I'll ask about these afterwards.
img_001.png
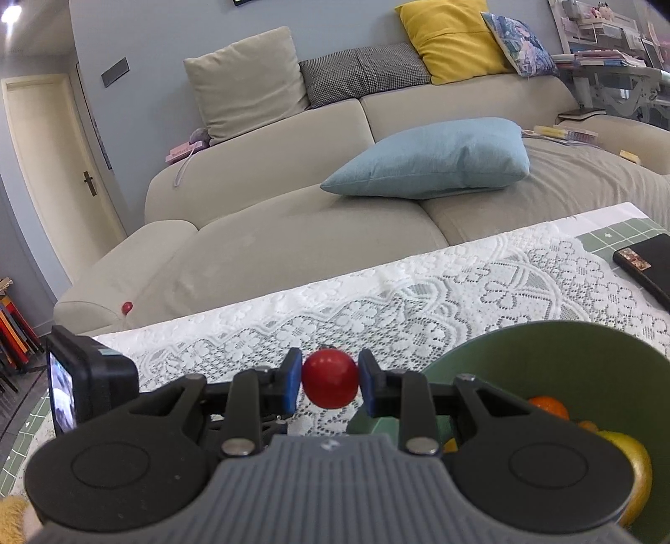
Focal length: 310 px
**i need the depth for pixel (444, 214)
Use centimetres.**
56.8

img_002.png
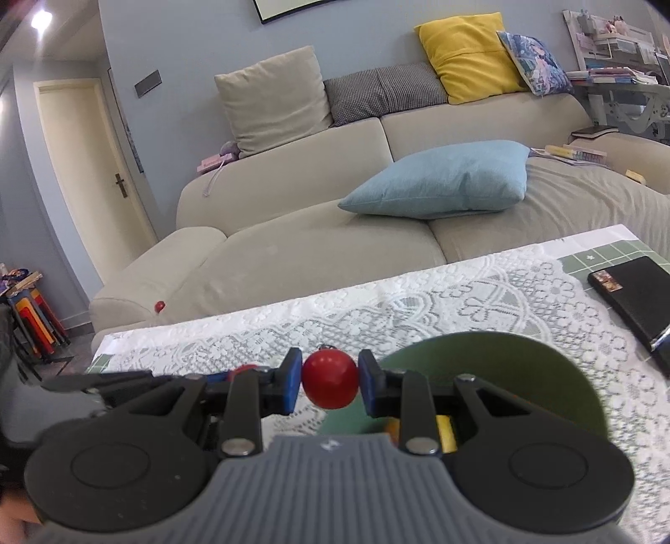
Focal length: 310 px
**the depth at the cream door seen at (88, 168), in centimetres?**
200.0

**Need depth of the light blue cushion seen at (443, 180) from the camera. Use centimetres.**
62.7

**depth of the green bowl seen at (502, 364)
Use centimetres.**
22.3

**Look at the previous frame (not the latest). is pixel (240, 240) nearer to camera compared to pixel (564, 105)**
Yes

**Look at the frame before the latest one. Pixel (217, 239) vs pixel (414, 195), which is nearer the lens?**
pixel (414, 195)

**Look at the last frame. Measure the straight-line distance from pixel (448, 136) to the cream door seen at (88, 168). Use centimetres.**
277.1

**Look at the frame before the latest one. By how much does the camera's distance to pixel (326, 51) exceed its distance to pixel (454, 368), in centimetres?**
88.3

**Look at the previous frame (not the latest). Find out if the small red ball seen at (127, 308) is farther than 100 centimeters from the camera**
No

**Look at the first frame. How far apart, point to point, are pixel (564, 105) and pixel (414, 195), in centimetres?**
106.9

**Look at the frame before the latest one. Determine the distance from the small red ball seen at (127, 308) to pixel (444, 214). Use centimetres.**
77.2

